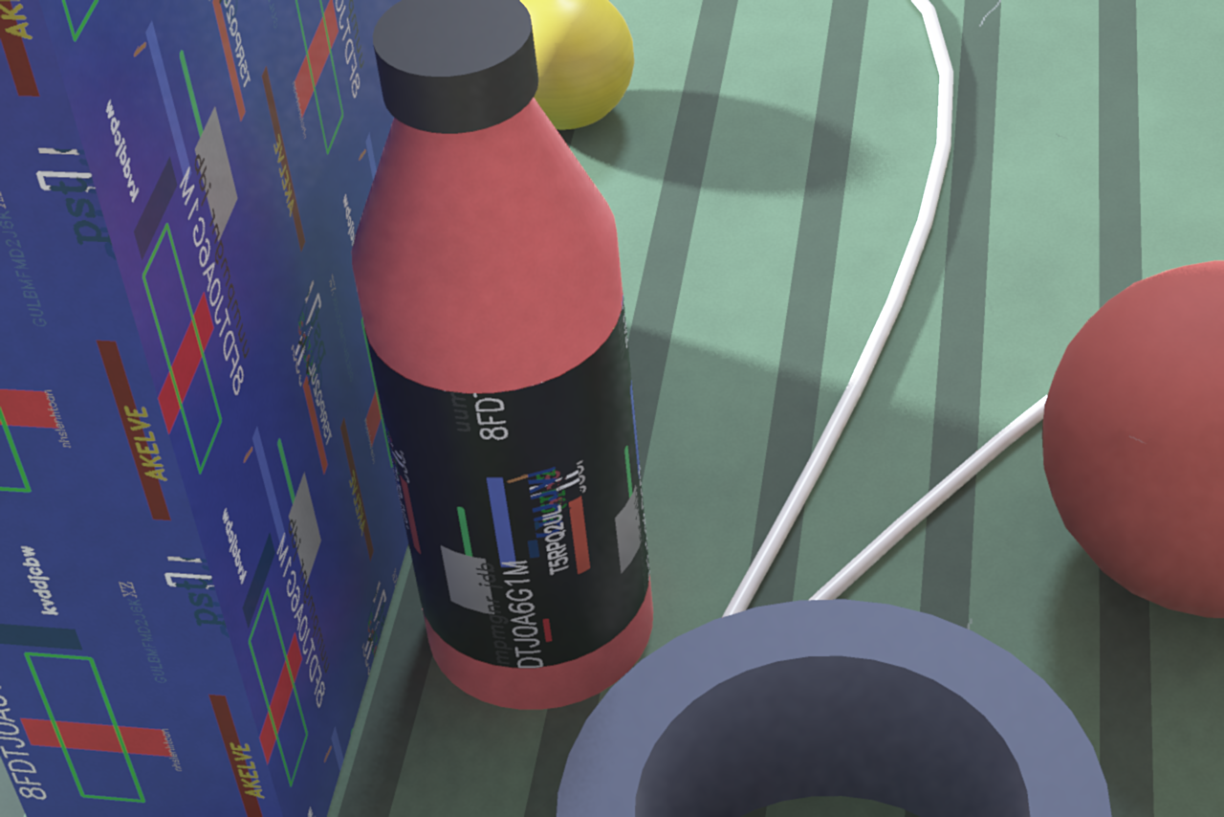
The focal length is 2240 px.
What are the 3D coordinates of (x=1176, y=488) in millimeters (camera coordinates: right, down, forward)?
(120, 17, 475)

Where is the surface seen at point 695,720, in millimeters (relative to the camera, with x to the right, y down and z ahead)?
(17, 64, 458)

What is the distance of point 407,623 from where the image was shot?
53.8 cm

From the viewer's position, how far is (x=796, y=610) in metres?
0.47

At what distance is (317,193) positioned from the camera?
0.47 meters

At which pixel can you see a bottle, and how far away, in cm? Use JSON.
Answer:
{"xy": [501, 365], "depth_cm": 44.2}

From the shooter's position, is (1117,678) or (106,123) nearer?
(106,123)

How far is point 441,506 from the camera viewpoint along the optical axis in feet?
1.56

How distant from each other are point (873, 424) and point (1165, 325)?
106mm

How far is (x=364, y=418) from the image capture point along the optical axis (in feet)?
1.68

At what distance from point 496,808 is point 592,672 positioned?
3.9 centimetres

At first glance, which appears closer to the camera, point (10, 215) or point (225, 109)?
point (10, 215)

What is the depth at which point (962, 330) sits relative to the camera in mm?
598

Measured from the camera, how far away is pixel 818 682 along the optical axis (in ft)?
1.53

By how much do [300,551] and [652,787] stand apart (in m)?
0.09

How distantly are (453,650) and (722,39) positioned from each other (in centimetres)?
26.6

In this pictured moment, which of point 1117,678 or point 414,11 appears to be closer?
point 414,11

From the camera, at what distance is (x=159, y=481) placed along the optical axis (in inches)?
15.66
